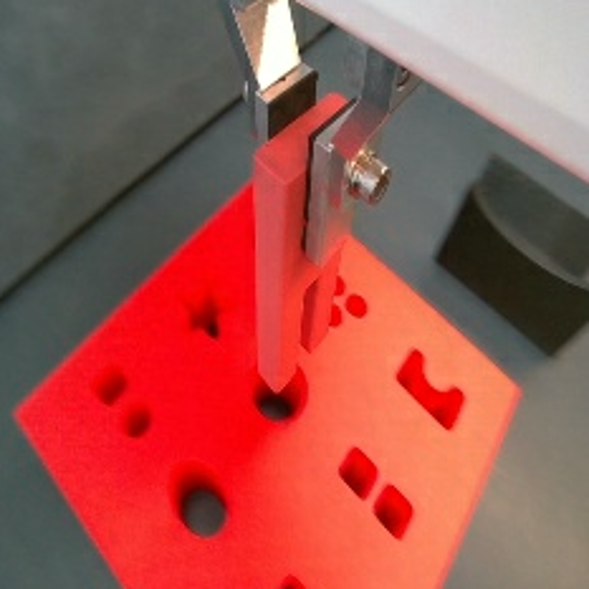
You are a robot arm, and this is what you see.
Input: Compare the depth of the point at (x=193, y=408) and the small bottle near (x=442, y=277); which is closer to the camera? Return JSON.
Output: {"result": null}
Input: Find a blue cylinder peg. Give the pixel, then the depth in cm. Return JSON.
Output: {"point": null, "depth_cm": null}
Input: Tell me the distance from the camera to the peg near (x=276, y=266). In cm, please. Round it. Return JSON.
Output: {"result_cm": 14}
